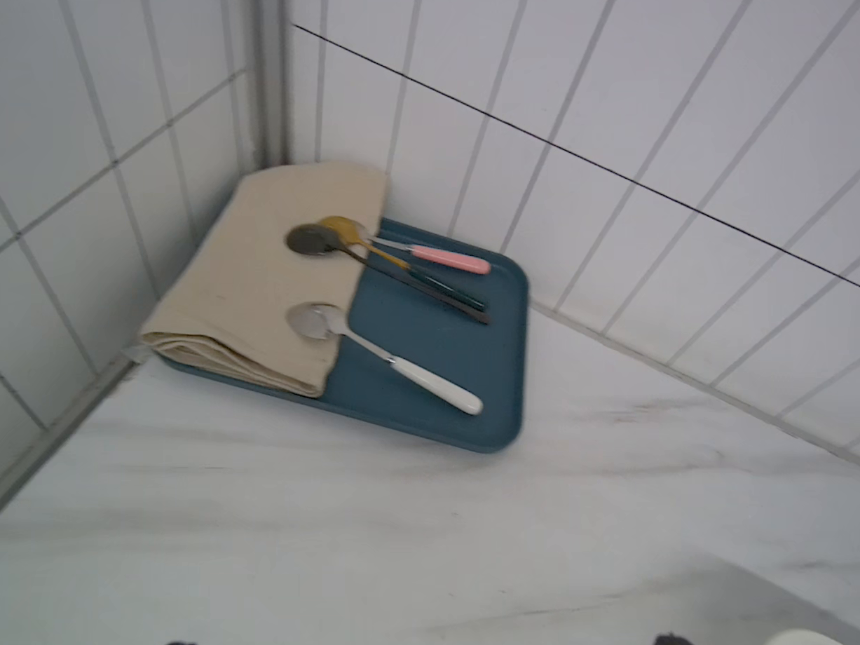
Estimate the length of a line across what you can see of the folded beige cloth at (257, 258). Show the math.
True size ≈ 13.5 cm
Endpoints: (203, 241), (353, 290)
Apparent size = √((353 − 203)² + (290 − 241)²) = 158 px
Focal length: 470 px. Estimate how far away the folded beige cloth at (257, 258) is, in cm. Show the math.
Distance from the camera = focal length × true size / apparent size = 470 × 13.5 / 158 = 40.2 cm
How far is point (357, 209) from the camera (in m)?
0.476
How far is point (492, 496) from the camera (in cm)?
37.3
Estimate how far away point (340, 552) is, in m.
0.324
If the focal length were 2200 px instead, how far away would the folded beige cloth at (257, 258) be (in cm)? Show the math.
Distance from the camera = focal length × true size / apparent size = 2200 × 13.5 / 158 = 188.0 cm
